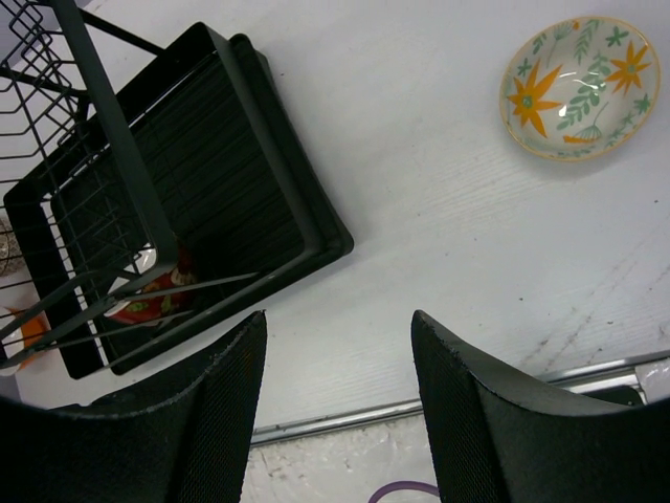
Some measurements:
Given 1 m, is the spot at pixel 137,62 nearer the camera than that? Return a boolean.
True
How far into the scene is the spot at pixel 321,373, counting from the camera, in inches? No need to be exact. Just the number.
20
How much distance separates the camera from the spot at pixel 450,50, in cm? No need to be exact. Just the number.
44
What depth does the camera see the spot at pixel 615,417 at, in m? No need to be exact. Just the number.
0.04
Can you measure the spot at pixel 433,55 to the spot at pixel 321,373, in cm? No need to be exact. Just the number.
39
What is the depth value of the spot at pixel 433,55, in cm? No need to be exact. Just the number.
44
